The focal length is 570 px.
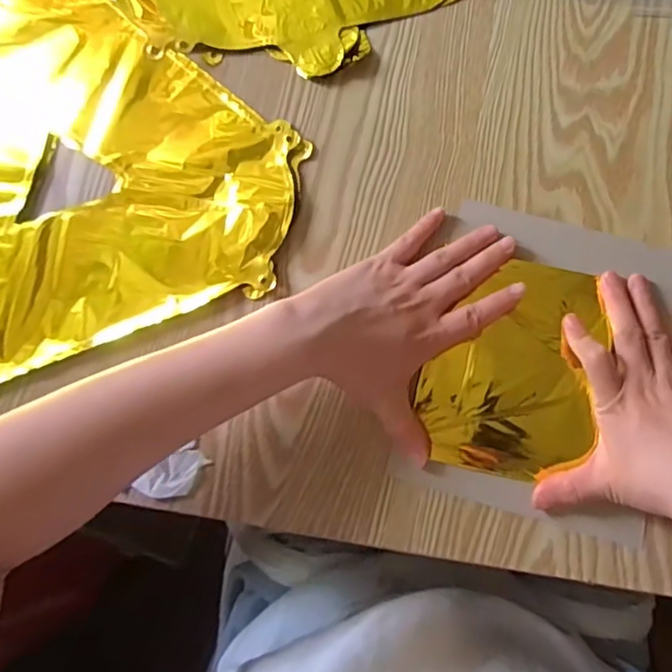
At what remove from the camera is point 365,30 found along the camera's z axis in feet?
1.40

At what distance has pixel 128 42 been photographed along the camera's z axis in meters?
0.46

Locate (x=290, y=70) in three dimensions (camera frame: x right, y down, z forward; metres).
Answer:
(-0.036, -0.211, 0.435)

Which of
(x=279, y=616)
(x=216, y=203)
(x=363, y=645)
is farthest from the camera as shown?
(x=279, y=616)

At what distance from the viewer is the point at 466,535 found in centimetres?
37.9

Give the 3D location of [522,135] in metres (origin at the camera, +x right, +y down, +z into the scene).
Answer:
(0.139, -0.151, 0.392)

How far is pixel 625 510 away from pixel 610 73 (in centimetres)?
31.3

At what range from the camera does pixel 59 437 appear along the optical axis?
33.4 centimetres

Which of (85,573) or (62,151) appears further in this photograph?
(85,573)

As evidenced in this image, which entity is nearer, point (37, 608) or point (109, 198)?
point (109, 198)

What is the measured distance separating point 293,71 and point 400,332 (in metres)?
0.23

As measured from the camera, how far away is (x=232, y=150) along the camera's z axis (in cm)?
43.6

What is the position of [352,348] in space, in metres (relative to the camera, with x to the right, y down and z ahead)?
(0.013, 0.004, 0.359)

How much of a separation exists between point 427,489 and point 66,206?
1.087 feet

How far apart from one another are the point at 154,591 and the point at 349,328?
2.156 ft

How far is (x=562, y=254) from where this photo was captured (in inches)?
14.88

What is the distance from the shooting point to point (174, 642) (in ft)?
2.94

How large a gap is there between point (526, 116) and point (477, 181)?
66mm

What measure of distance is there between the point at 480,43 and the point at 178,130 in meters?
0.24

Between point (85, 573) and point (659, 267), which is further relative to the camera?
point (85, 573)

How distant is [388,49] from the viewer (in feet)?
1.39

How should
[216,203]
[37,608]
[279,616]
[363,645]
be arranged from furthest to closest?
[37,608] > [279,616] > [216,203] > [363,645]

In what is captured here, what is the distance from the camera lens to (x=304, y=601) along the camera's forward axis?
19.97 inches
